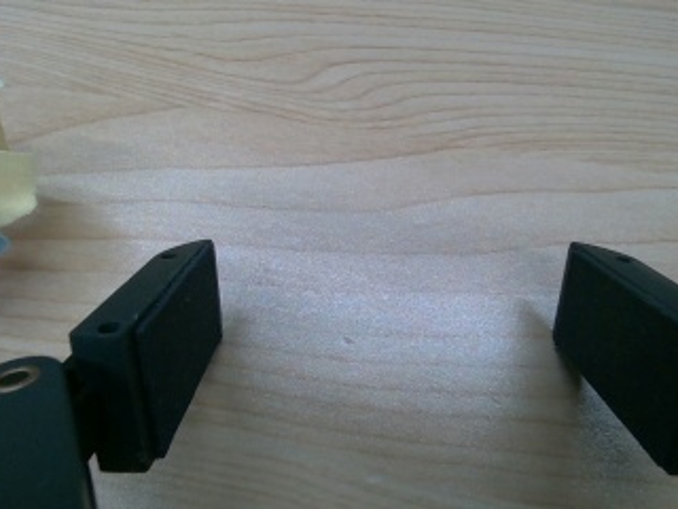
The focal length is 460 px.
Looking at this photo, is the spot at (623, 340) or the spot at (244, 274) farther from where the picture was taken?
A: the spot at (244, 274)
B: the spot at (623, 340)
Answer:
A
What's the straight distance from the spot at (479, 37) over to the spot at (244, 274)?
A: 179 mm
B: 106 mm
C: 38 mm
D: 63 mm
Answer:
B
Tell me if the spot at (479, 37) is nearer to the camera than 300 mm.
A: No
B: Yes
Answer:
B
Estimate how far from the lens the spot at (225, 474) is.
A: 131 mm
B: 89 mm
Answer:
B
Which lies at the greater depth: the spot at (445, 96) or the spot at (458, 338)?
A: the spot at (458, 338)
B: the spot at (445, 96)
Answer:
B
